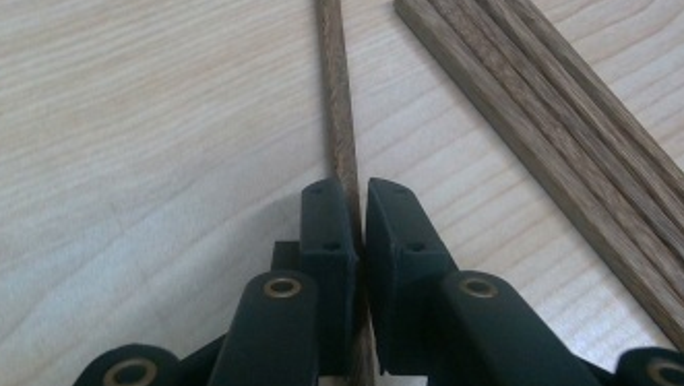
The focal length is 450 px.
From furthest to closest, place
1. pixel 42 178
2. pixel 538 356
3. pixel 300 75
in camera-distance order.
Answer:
pixel 300 75 > pixel 42 178 > pixel 538 356

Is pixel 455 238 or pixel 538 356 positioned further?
pixel 455 238

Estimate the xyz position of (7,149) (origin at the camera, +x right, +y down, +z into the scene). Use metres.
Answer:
(-0.088, -0.011, 0.111)

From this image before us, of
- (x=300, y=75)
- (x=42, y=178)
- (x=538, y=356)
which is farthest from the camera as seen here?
(x=300, y=75)

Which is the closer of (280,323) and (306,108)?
(280,323)

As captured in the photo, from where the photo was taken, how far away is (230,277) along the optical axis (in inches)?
4.19

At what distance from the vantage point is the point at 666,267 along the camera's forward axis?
0.380 feet

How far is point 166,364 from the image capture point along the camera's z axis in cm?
5.8

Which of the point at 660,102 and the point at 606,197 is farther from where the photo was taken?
the point at 660,102

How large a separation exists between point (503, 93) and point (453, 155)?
2.2 centimetres

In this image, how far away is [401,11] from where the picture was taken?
0.457ft

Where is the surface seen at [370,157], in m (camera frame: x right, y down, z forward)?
(0.008, -0.010, 0.123)

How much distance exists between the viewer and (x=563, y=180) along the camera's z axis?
4.76 inches

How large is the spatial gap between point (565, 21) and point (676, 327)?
96mm

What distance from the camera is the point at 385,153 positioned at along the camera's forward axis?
0.12 m

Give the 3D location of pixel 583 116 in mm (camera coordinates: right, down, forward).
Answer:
(67, -21, 130)

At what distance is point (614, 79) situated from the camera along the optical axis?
144 millimetres

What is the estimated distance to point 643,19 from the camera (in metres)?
0.15

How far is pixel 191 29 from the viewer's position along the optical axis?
13.2 cm

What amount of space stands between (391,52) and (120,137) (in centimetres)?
8.2

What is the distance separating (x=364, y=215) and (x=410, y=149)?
0.03m

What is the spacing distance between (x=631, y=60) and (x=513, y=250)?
7.9 cm
